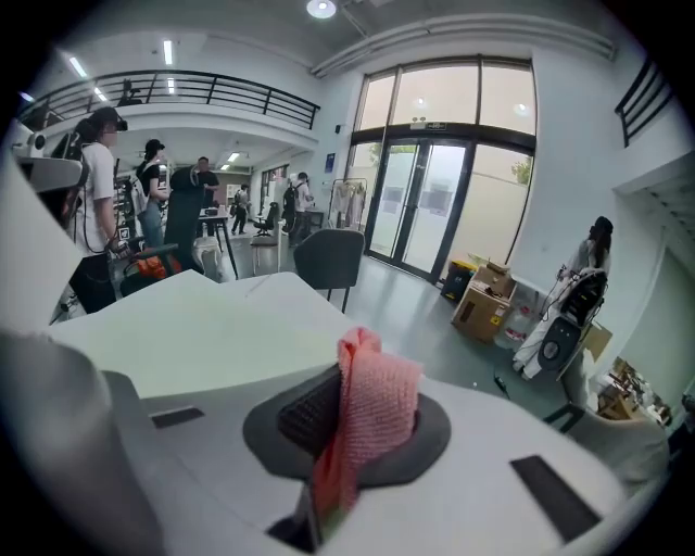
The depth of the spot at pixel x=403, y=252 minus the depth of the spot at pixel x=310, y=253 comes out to 7ft.
